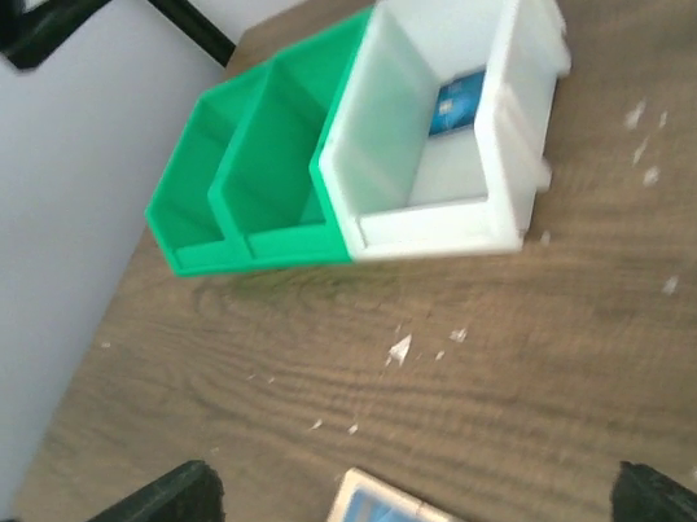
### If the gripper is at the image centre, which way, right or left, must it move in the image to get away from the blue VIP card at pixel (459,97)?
left

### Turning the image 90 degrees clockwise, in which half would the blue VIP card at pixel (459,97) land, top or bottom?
bottom

